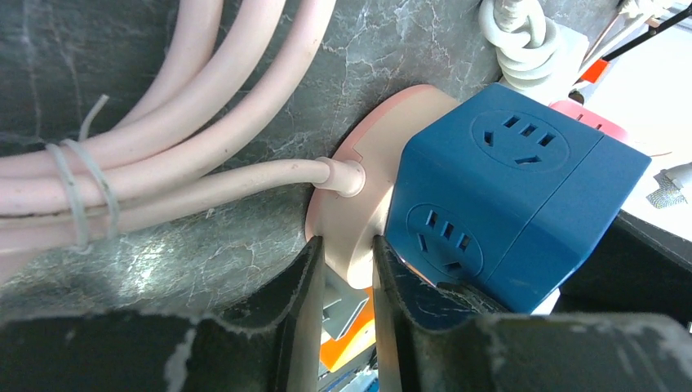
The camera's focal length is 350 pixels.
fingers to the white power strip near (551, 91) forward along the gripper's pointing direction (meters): 0.113
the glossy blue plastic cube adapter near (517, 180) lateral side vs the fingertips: right
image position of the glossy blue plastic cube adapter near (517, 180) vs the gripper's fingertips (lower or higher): higher
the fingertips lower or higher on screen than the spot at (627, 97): lower
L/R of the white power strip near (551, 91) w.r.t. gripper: right
